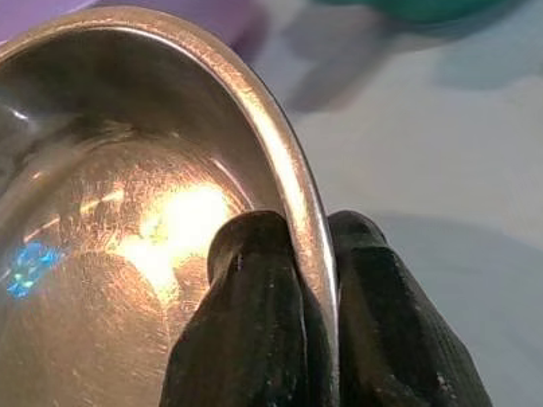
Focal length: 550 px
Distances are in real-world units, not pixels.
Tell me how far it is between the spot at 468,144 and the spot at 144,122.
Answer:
8.6 cm.
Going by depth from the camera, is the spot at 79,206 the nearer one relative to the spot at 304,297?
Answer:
No.
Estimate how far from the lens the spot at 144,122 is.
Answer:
14.0 cm.
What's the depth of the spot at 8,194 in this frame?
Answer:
16.1 cm.
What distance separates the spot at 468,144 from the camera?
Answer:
14.8 cm.
